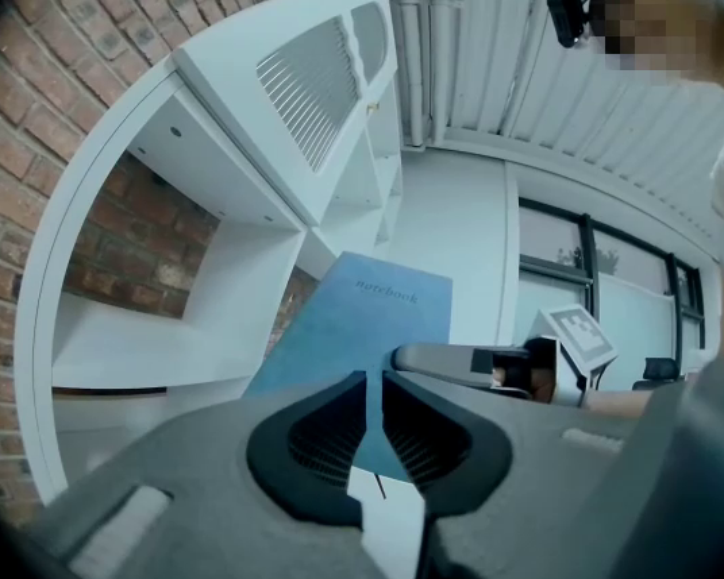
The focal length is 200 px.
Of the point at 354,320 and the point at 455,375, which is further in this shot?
the point at 354,320

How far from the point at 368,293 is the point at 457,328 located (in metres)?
1.094

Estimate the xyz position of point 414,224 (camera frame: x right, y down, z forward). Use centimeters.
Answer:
(35.9, -45.2, 134.0)

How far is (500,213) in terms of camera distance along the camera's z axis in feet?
4.084

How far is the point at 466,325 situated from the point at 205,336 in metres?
1.217

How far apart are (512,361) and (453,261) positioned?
1.229m

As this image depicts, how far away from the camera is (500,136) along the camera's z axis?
1.266m

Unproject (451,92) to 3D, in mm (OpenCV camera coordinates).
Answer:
(673, -1540, 1078)

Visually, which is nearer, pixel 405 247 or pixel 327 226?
pixel 327 226

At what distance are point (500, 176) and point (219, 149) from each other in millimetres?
1909

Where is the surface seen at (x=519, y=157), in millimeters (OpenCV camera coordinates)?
(1312, -1104, 1210)

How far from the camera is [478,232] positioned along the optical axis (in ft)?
4.084

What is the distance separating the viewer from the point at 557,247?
1384 millimetres

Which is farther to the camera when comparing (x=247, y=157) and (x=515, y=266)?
(x=515, y=266)

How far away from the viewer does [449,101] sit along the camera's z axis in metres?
1.167

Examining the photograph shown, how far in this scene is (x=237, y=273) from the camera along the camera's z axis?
34.0 centimetres

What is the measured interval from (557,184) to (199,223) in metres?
2.406

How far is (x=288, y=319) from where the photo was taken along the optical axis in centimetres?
87.7

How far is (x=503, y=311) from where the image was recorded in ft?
3.631

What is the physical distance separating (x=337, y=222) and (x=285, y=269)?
52.0 centimetres

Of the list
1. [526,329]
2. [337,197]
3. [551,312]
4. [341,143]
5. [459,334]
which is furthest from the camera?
[526,329]

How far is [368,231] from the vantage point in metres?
0.750

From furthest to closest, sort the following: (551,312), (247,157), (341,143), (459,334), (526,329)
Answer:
(526,329) → (459,334) → (341,143) → (247,157) → (551,312)
